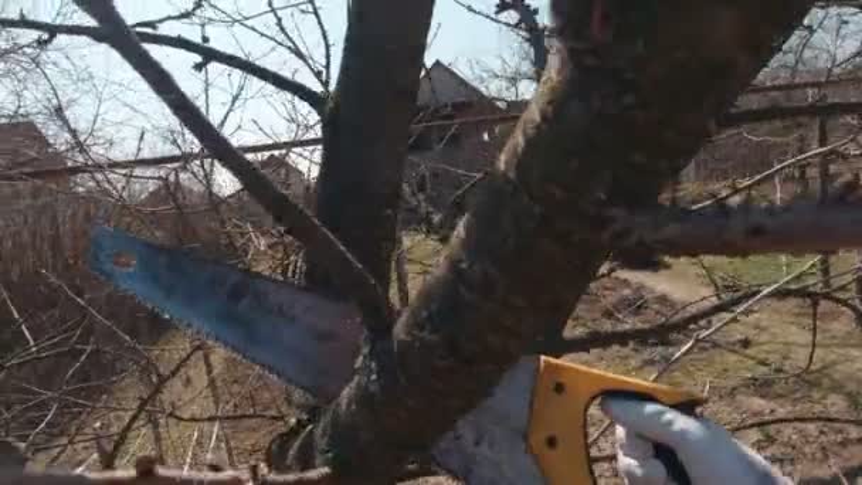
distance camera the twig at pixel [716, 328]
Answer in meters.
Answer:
1.695 m
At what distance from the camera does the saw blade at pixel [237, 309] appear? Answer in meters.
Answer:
1.234 m
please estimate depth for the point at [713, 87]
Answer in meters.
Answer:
0.875 m
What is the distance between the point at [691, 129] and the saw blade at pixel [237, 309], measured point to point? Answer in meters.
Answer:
0.539 m
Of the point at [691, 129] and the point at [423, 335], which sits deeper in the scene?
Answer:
The point at [423, 335]
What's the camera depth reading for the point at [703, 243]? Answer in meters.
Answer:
0.841 m
